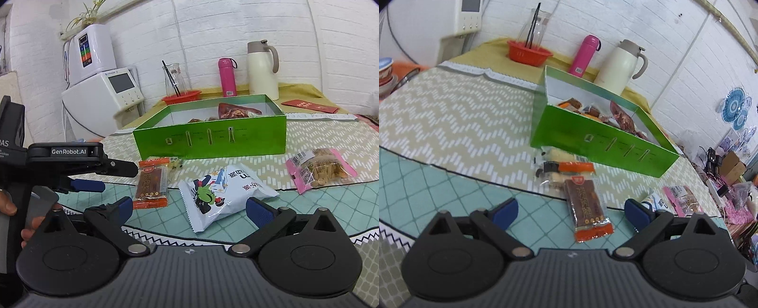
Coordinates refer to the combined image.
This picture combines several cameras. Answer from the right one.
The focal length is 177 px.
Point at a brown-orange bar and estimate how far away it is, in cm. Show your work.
Pixel: (588, 208)
Edge pixels: (578, 176), (595, 238)
Size in the image = √((595 − 578)² + (238 − 176)²) = 64 px
True size ≈ 7.3 cm
Distance from the camera = focal length × true size / size in the image = 177 × 7.3 / 64 = 20.2 cm
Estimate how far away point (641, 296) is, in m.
0.037
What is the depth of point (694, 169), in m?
0.526
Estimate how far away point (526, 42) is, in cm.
50.5
